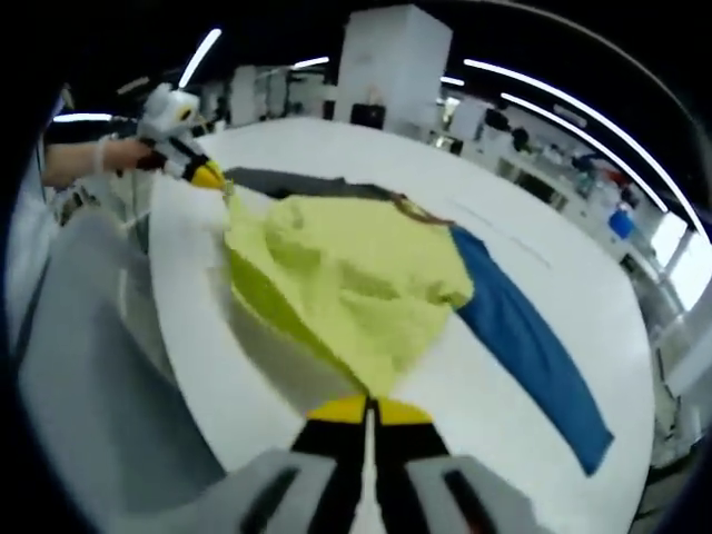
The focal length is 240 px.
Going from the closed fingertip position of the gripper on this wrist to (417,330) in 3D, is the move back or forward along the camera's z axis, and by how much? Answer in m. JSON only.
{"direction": "forward", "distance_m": 0.082}

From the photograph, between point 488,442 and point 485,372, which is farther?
point 485,372

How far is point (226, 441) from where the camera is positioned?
128 millimetres

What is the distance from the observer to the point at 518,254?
37.9 centimetres

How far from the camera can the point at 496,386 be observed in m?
0.19

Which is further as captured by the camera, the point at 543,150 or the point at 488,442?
the point at 543,150

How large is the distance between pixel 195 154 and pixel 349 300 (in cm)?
33.4

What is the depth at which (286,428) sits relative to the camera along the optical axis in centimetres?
14.7

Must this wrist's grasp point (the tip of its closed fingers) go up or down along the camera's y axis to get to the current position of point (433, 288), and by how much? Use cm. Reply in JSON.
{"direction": "up", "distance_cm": 5.2}

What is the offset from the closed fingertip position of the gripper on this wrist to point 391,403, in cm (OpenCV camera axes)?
(0.0, 0.0, -2.7)

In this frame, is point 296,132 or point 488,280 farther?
point 296,132

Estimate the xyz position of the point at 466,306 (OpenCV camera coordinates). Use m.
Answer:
(0.119, 0.025, 0.258)

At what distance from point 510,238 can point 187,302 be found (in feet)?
1.83

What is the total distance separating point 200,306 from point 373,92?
3.04 meters

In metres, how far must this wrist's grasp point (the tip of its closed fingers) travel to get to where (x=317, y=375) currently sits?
0.08

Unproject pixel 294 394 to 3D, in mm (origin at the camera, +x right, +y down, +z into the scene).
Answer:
(-58, 88, 169)

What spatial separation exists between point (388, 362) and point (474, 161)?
2.49 metres

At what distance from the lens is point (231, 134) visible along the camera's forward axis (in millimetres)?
944

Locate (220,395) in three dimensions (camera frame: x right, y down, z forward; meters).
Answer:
(-0.122, 0.092, 0.153)

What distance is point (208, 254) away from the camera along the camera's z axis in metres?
0.27

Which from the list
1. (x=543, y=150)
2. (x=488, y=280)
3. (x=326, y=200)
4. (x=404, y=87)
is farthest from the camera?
(x=543, y=150)

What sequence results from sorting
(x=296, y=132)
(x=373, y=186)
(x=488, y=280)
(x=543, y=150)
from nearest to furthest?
(x=488, y=280), (x=373, y=186), (x=296, y=132), (x=543, y=150)

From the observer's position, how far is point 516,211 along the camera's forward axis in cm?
55.7

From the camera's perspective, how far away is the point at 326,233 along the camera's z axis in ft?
1.04

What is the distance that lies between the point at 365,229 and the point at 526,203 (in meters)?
0.70

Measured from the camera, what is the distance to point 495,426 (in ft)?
0.53

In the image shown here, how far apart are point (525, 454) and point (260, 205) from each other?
0.51 meters
